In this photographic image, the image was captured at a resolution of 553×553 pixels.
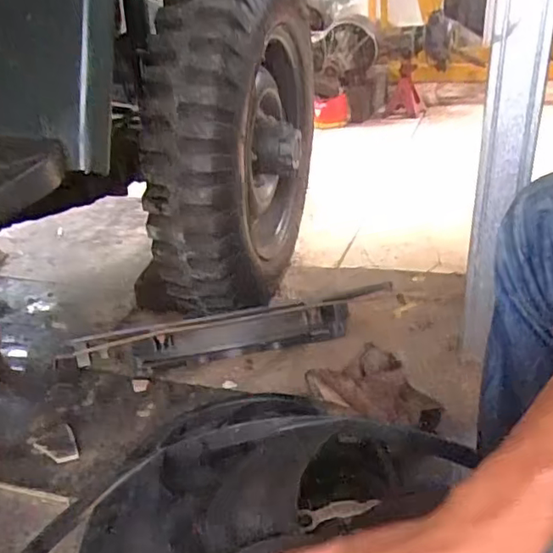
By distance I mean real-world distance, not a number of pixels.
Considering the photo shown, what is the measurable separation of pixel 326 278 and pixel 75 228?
0.80m

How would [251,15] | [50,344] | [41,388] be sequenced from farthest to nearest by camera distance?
1. [50,344]
2. [41,388]
3. [251,15]

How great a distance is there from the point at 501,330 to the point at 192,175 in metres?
0.51

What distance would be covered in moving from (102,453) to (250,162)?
582 mm

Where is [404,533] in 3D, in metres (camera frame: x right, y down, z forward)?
(0.071, 0.143, 0.324)

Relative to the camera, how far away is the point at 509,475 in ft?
1.03

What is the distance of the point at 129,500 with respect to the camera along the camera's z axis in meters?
0.48

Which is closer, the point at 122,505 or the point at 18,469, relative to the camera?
the point at 122,505

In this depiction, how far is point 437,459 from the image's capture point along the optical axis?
0.50m

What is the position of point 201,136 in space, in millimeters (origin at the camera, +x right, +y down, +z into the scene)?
(-109, -202, 868)

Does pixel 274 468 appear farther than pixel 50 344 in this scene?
No

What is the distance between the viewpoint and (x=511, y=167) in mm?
885

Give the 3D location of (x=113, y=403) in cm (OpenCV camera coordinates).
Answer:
(-28.8, 22.4, 103.4)

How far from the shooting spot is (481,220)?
3.053 feet

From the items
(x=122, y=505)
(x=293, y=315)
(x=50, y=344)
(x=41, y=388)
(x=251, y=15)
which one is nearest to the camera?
(x=122, y=505)

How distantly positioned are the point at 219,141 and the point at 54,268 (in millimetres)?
827

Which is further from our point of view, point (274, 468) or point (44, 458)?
point (44, 458)

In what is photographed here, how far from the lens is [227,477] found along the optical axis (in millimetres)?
518

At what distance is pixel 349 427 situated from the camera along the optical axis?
54.0 centimetres

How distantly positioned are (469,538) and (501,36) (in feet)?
2.27

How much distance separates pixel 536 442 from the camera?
12.47 inches

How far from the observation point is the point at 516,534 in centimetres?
30.3

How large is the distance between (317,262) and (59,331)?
0.65 metres
